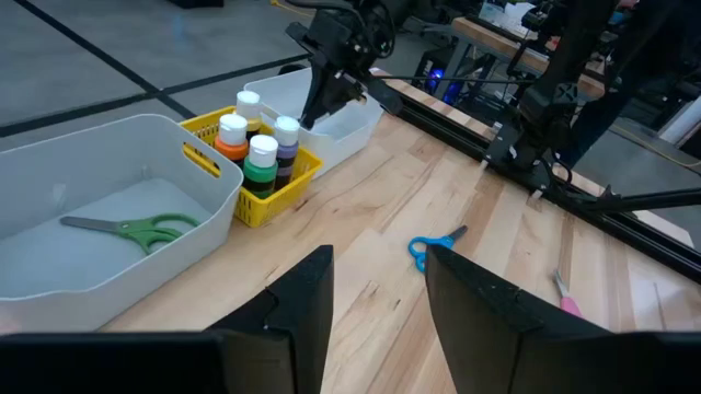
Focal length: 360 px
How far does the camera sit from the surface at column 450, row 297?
Roughly 9 cm.

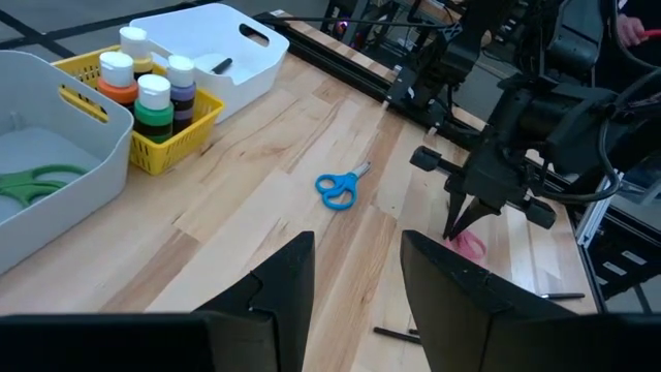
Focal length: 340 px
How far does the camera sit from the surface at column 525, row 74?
Roughly 36 cm.

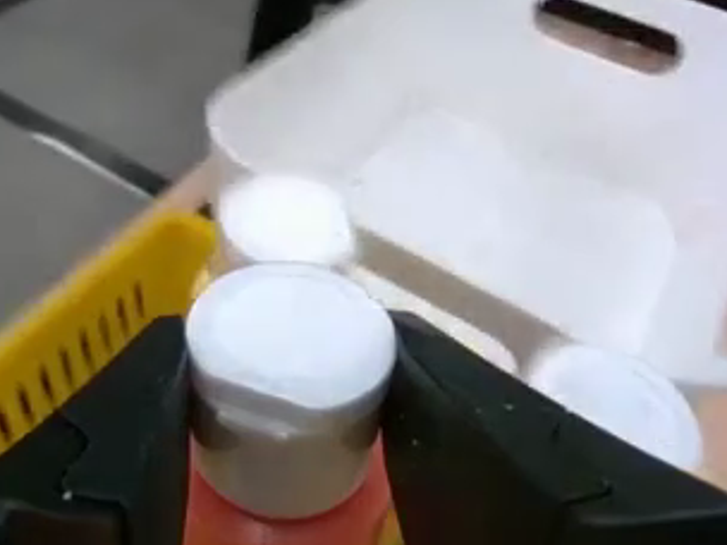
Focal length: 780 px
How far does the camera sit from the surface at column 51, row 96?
Roughly 169 cm.

